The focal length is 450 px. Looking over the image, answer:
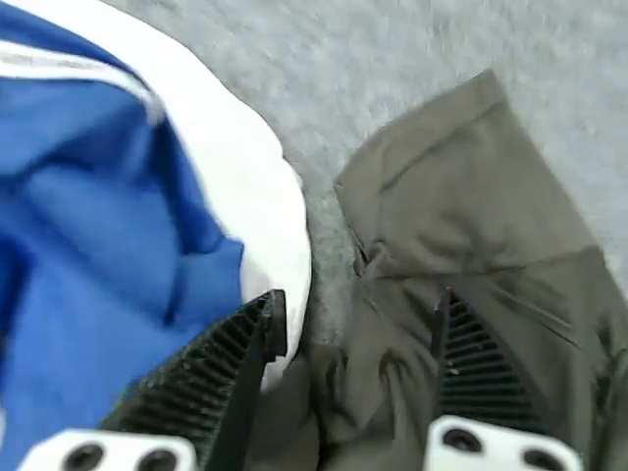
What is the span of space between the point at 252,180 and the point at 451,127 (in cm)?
10.2

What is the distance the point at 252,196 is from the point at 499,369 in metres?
0.14

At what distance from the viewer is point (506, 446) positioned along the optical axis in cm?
7.1

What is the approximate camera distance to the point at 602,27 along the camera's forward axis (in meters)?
0.24

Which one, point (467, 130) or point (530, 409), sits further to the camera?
point (467, 130)

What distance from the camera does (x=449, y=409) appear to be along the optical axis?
0.277 feet

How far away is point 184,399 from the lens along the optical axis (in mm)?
88

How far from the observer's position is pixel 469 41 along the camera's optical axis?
23.6cm

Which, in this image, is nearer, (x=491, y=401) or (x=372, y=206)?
(x=491, y=401)

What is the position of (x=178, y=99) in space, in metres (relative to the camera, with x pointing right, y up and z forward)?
(-0.059, 0.062, 0.212)

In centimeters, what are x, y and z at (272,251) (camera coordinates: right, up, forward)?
(-1.4, -1.0, 20.8)

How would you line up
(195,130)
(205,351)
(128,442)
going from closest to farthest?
1. (128,442)
2. (205,351)
3. (195,130)

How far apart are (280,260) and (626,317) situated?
0.539 feet

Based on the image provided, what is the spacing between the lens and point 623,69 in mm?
240

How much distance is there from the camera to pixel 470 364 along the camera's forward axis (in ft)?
0.31

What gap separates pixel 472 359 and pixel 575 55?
0.22 meters

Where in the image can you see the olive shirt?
(472, 225)

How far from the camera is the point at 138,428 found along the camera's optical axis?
0.08 m
